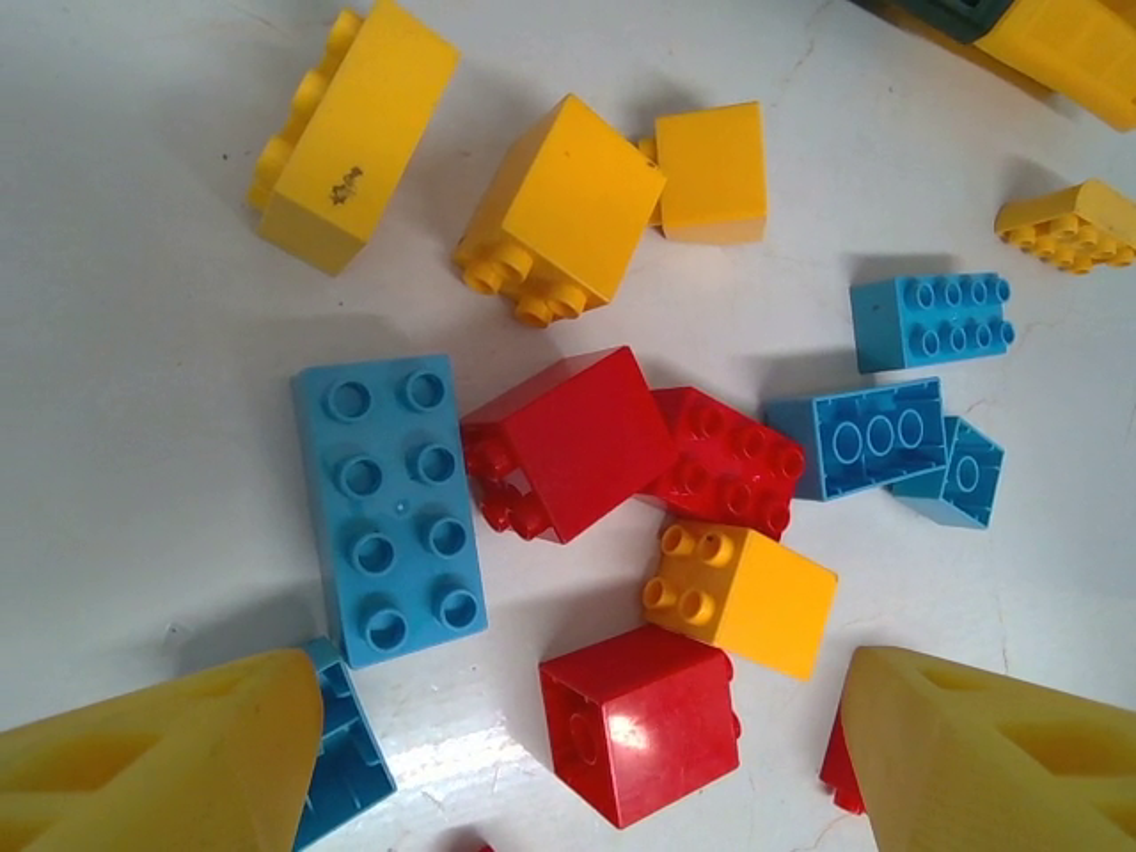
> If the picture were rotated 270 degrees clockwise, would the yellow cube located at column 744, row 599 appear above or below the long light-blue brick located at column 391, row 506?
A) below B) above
B) above
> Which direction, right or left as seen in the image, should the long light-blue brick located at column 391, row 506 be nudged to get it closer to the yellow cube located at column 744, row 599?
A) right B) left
A) right
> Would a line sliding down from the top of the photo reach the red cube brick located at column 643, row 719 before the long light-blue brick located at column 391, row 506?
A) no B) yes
A) no
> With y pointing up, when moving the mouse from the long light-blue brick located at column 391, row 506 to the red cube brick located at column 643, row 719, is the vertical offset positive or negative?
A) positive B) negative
B) negative
